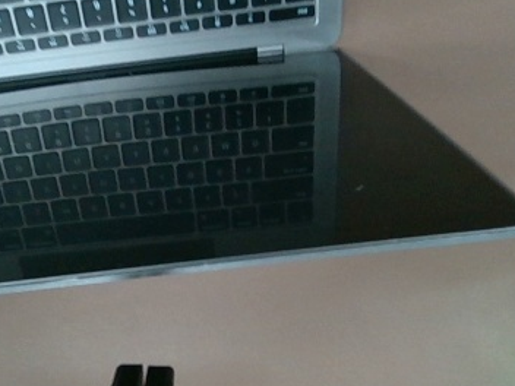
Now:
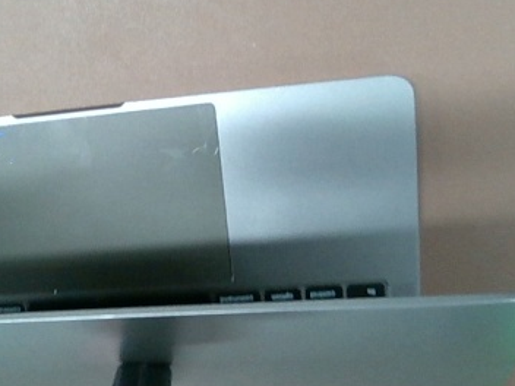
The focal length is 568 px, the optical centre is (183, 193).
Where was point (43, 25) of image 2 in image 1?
out of view
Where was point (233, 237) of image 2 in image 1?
out of view
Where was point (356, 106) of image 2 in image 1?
out of view
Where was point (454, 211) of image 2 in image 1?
out of view
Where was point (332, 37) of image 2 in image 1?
out of view
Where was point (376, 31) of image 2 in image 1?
out of view
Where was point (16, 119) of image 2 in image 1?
out of view
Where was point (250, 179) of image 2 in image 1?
out of view
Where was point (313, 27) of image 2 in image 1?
out of view
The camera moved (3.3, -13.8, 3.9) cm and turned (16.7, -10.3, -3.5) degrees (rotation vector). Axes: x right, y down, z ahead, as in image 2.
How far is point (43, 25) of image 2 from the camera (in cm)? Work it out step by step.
Same point in image 1: out of view, so can't triangulate
Depth ≈ 26.0 cm
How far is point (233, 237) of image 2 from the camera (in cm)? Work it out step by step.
Same point in image 1: out of view, so can't triangulate
Depth ≈ 26.3 cm
